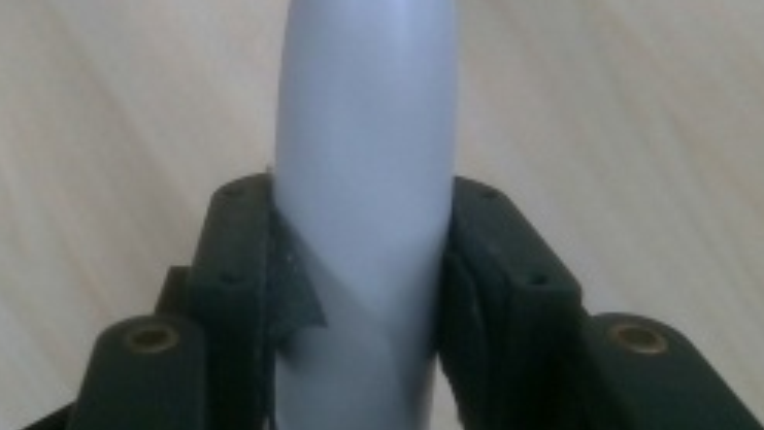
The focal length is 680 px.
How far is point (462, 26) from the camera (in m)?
0.216
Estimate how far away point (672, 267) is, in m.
0.213
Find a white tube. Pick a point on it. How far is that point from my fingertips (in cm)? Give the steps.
Where the fingertips would meet: at (342, 221), depth ≈ 11.2 cm
White tube: at (366, 106), depth ≈ 8.2 cm
Ahead = object depth - fingertip depth = 8.2 - 11.2 = -3.0 cm
Right of the fingertips ≈ 0.0 cm
Down from the fingertips ≈ -1.6 cm
Straight-line distance = √(ahead² + right² + down²) = √((-3.0)² + 0.0² + (-1.6)²) = 3.4 cm
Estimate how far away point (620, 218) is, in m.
0.213
